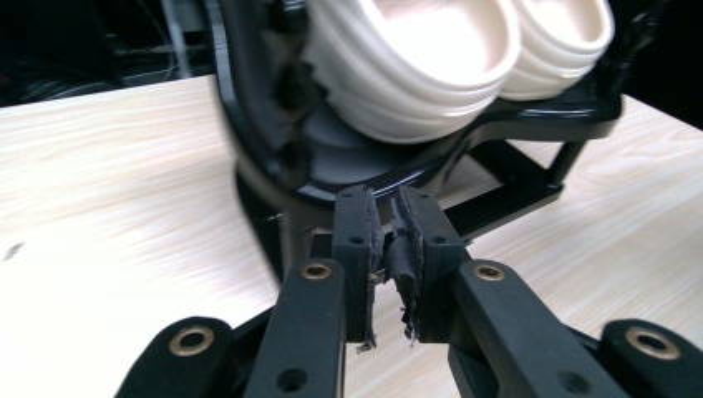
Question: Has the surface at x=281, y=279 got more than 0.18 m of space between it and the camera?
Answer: yes

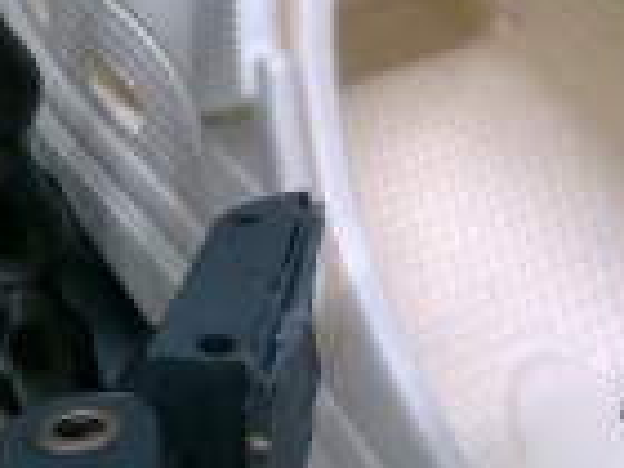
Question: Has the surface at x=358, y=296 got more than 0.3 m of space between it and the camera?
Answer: no

